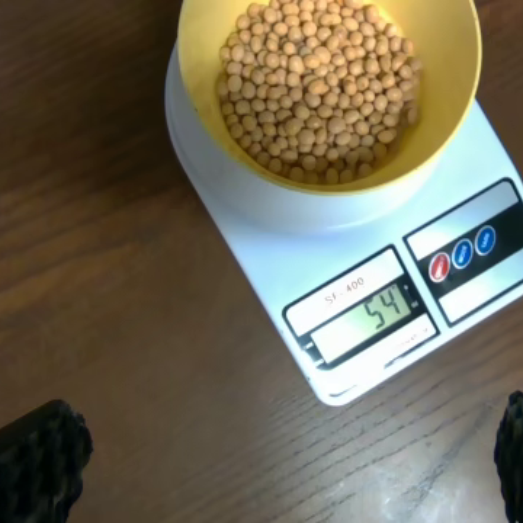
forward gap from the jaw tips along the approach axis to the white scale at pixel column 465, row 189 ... 16.9 centimeters.
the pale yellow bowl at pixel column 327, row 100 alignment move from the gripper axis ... Right by 1.5 centimeters, then up by 4.4 centimeters.
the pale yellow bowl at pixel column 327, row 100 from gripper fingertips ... 16.1 centimeters.
